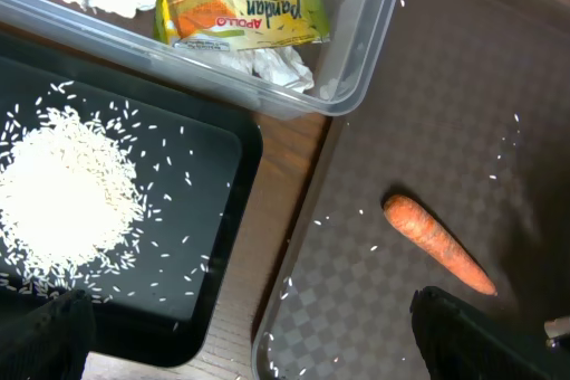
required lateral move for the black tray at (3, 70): left
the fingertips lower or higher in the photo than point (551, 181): lower
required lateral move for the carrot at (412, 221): right
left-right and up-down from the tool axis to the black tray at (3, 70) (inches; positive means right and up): [-7.3, 1.1]
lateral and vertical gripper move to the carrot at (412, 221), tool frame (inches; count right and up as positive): [5.1, -3.4]
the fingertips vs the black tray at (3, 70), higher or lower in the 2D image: lower
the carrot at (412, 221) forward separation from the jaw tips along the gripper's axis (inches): 6.9
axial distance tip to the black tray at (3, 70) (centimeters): 20.7
